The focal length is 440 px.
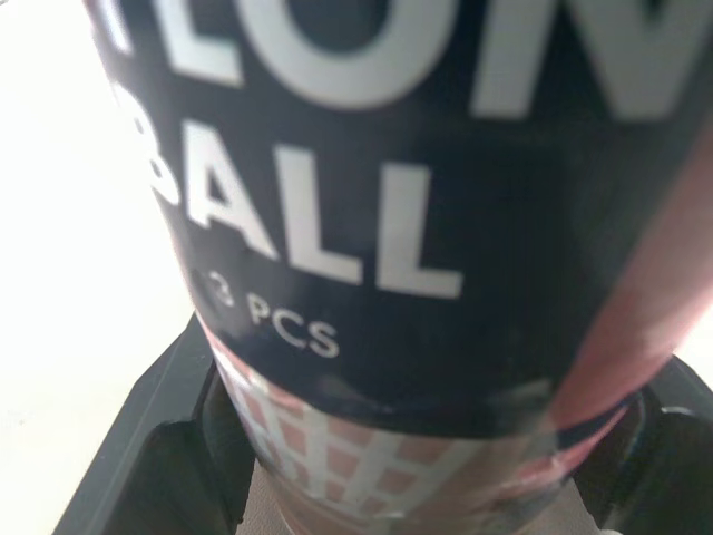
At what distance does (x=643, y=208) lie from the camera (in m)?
0.036

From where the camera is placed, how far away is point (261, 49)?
0.033 meters

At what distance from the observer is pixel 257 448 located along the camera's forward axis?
0.063 m

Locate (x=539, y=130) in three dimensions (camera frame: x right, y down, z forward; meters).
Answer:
(0.013, -0.010, 0.032)

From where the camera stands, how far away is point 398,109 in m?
0.032

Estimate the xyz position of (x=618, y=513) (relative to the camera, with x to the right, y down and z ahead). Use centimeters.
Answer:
(3.8, 3.6, 6.3)

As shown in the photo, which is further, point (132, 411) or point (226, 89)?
point (132, 411)

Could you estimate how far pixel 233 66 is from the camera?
0.034 m

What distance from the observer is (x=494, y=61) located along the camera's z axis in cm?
3.0

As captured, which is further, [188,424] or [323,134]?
[188,424]

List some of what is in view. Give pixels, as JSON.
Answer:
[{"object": "tube", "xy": [425, 224]}]

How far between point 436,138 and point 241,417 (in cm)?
4.8

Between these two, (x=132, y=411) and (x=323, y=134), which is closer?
(x=323, y=134)

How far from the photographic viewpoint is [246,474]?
0.228 ft

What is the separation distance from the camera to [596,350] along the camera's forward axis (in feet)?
0.150

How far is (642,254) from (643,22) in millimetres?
19

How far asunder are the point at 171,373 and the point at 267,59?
0.148 ft
